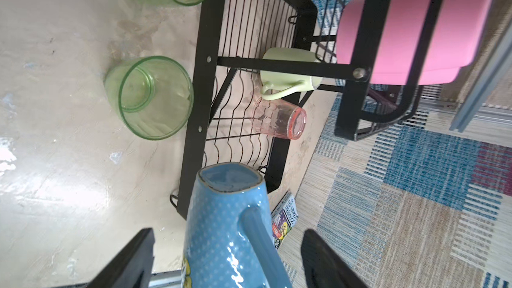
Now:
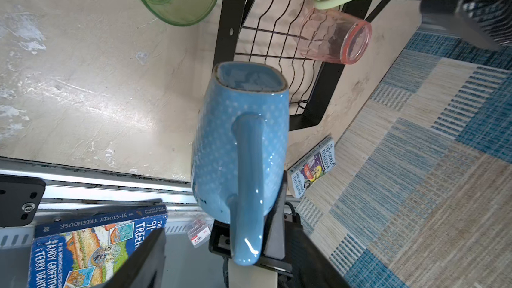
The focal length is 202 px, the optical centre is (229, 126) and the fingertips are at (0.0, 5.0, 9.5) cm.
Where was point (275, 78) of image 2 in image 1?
[251, 173]
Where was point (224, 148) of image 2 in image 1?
[225, 250]
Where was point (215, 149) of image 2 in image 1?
[214, 253]
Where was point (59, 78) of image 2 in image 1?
[23, 195]
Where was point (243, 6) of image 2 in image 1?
[209, 108]
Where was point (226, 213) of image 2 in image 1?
out of view
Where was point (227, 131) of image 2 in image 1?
[224, 232]
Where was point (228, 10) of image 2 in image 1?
[196, 110]
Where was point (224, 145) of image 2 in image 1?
[224, 247]
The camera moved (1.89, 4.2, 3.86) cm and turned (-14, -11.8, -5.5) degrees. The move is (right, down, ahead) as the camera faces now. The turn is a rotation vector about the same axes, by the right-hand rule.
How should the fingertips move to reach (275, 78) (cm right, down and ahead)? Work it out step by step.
Match in image 1: (251, 173)
Lens distortion: small, but non-square pixels can throw off triangulation
Depth ≈ 14.2 cm
Right of the camera ≈ 3.3 cm
Down from the camera ≈ -3.1 cm
Offset = (right, down, depth) − fingertips = (3.3, -3.1, 14.2) − (0.0, 5.0, 9.5) = (3.3, -8.1, 4.7) cm
Is that point where the fingertips would close? no
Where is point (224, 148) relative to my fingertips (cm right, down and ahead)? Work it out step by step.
Match in image 1: (225, 250)
Lens distortion: small, but non-square pixels can throw off triangulation
Depth ≈ 12.7 cm
Right of the camera = (x − centre x) × depth ÷ focal length = (224 − 229) × 12.7 ÷ 202 = -0.3 cm
Down from the camera = (y − centre y) × depth ÷ focal length = (148 − 126) × 12.7 ÷ 202 = 1.4 cm
Offset = (right, down, depth) − fingertips = (-0.3, 1.4, 12.7) − (0.0, 5.0, 9.5) = (-0.3, -3.6, 3.2) cm
Is that point where the fingertips would close? no
